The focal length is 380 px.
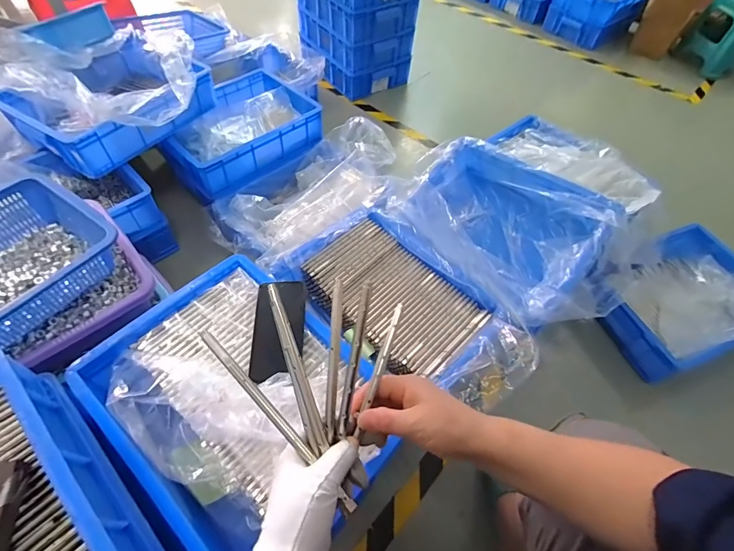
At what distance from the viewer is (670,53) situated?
74.86 inches

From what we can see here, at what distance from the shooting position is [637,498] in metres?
0.303

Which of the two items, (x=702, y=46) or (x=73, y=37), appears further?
(x=702, y=46)

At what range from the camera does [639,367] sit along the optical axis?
2.957ft

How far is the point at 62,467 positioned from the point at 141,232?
68.9 cm

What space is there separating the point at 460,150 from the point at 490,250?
0.257 metres

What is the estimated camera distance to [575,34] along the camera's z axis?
194.0cm

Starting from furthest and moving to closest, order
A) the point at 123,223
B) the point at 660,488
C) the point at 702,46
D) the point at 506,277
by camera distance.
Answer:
the point at 702,46, the point at 123,223, the point at 506,277, the point at 660,488

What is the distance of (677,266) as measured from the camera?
1020 millimetres

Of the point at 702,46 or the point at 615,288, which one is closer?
the point at 615,288

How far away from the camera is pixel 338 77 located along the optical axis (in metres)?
1.563

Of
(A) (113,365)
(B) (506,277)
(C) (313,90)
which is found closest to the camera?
(A) (113,365)

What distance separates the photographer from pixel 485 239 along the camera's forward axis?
0.907 m

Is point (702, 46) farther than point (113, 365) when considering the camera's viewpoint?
Yes

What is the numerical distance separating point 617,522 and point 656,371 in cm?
71.4

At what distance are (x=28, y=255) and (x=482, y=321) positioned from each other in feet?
2.680

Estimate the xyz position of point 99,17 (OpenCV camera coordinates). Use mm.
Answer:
(-704, -678, 1001)

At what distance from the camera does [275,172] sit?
1107 millimetres

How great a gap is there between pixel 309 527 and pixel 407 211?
68.2 centimetres

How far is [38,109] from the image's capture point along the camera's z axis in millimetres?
914

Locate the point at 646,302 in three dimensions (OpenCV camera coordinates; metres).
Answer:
(0.703, 0.067, 0.959)

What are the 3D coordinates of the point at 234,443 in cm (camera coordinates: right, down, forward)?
(-16.6, 21.0, 47.6)

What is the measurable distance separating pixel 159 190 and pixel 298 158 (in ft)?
1.669
